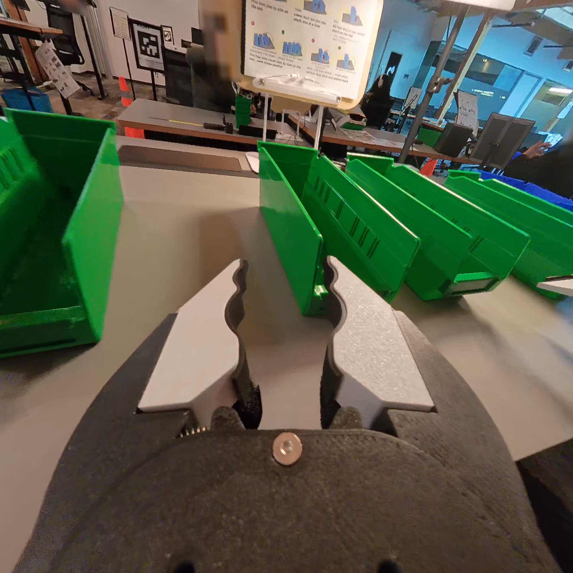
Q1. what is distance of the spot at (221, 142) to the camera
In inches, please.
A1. 64.7 in, roughly.

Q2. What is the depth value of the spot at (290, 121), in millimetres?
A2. Looks like 2122 mm.

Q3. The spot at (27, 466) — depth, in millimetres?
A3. That's 140 mm.

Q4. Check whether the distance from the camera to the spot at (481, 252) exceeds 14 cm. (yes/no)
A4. Yes.

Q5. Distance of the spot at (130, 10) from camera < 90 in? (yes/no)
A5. No.

